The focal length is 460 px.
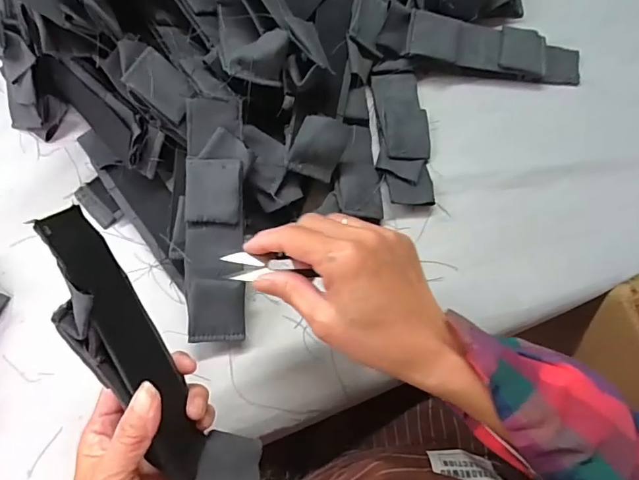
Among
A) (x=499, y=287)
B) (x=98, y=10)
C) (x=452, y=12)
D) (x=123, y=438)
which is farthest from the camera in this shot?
(x=452, y=12)

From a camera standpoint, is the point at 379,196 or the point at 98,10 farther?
the point at 379,196

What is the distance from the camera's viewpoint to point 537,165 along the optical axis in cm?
45.8

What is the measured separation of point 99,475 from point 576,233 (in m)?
0.43

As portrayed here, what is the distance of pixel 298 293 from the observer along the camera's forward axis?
0.28 metres

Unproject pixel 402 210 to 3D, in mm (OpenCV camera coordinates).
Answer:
(80, -28, 445)

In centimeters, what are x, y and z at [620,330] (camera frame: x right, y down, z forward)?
(27.1, 8.2, 41.5)

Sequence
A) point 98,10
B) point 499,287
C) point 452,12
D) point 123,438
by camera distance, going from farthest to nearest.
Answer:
1. point 452,12
2. point 499,287
3. point 98,10
4. point 123,438

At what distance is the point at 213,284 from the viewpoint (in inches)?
14.68

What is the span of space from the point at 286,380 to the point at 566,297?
260mm

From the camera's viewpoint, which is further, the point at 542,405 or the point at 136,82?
the point at 136,82

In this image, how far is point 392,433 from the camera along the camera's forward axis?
44.3 centimetres

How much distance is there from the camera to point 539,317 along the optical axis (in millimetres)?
410

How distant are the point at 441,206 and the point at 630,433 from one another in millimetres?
240

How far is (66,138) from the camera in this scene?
0.45 metres

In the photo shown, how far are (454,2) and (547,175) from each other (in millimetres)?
195

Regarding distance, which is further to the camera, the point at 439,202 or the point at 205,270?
the point at 439,202

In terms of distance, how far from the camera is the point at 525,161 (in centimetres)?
45.9

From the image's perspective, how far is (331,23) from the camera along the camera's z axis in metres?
0.45

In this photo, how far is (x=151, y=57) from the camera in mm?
374

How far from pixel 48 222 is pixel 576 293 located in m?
0.42

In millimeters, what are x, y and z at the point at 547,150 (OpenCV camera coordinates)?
(232, -91, 470)

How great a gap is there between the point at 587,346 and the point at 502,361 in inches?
9.33
